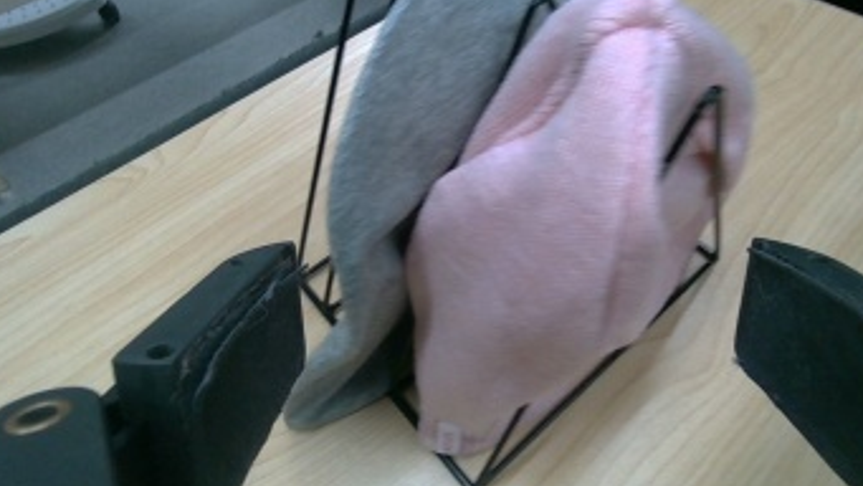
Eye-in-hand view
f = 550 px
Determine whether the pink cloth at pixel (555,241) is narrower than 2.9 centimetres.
No.
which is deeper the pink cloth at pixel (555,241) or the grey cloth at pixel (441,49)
The grey cloth.
